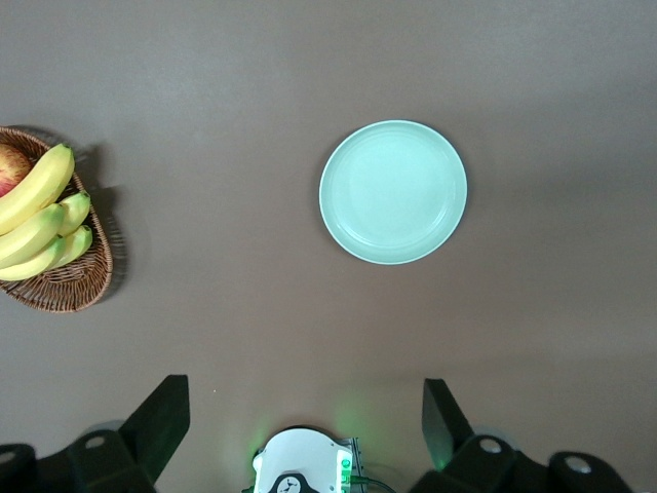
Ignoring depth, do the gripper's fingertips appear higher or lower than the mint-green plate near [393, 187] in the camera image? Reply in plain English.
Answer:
In the camera image, the gripper's fingertips appear lower than the mint-green plate near [393, 187].
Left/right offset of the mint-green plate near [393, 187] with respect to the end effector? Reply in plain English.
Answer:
9.6 cm to the right or so.
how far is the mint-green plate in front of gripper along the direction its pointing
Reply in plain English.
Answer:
Approximately 40.1 cm.
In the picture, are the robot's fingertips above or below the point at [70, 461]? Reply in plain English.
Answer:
In the picture, the robot's fingertips are above the point at [70, 461].
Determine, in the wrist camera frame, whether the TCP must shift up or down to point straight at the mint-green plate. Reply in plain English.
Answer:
It's up.
